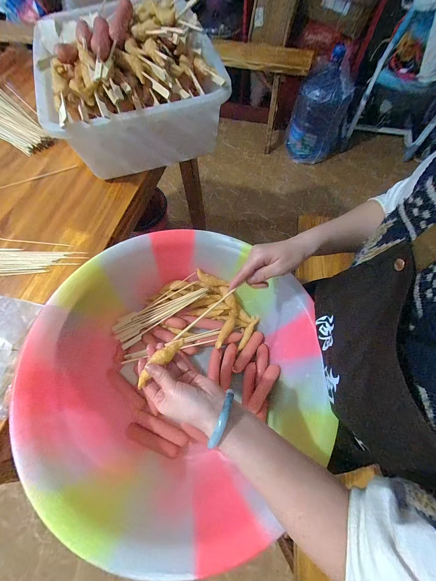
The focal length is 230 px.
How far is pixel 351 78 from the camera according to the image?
1117 millimetres

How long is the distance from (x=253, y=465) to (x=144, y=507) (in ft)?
0.558

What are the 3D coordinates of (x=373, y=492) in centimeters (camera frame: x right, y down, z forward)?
(15.8, 20.5, 23.0)

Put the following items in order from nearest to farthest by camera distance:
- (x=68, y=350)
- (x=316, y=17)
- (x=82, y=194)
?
1. (x=68, y=350)
2. (x=82, y=194)
3. (x=316, y=17)

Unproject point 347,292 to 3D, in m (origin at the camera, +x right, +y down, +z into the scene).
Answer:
(0.168, 0.003, 0.291)

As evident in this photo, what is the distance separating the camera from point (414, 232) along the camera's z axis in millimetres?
227

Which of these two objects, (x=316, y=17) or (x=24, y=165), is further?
(x=316, y=17)

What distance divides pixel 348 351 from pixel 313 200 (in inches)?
46.64

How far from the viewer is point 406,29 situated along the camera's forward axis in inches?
35.96

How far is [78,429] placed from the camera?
34.0cm

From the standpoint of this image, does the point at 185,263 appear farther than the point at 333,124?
No

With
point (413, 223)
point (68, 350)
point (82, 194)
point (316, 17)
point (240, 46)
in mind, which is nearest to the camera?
point (413, 223)

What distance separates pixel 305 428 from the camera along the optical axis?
0.352m

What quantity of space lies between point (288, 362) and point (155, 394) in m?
0.254

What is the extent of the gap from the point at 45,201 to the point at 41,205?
0.011 m

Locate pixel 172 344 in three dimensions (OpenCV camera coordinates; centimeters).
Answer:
(-6.5, 7.7, 32.0)

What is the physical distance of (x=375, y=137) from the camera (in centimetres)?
139.5

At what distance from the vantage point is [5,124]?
50.3 centimetres

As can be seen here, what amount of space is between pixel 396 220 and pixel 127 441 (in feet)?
1.643

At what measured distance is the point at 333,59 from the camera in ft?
3.269

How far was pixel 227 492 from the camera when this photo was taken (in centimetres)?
33.3

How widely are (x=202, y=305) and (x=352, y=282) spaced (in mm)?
307
